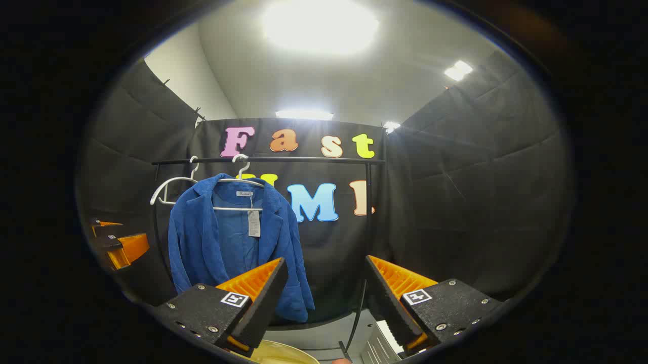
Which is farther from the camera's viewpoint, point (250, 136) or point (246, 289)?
point (250, 136)

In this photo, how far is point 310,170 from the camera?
3.960ft

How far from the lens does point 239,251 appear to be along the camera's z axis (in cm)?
43.5

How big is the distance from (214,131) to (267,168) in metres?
0.69

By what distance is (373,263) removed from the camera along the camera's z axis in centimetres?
12.5

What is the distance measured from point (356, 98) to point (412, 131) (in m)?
1.94

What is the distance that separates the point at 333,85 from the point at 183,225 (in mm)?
2711

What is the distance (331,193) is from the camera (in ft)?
3.83

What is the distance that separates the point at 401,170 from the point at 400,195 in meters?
0.21

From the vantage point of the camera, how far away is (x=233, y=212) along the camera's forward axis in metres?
0.44

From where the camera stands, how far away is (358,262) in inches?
41.50

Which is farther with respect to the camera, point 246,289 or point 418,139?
point 418,139

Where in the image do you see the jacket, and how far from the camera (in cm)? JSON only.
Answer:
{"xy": [223, 242], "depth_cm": 40.8}

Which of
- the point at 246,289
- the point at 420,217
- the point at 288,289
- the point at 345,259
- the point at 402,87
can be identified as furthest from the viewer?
the point at 402,87

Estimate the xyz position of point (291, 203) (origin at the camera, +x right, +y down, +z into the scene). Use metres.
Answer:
(-0.185, 0.148, 1.126)

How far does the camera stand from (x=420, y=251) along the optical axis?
2.497 feet

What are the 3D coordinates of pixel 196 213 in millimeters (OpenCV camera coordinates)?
(-303, 78, 317)

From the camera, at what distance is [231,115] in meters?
2.57
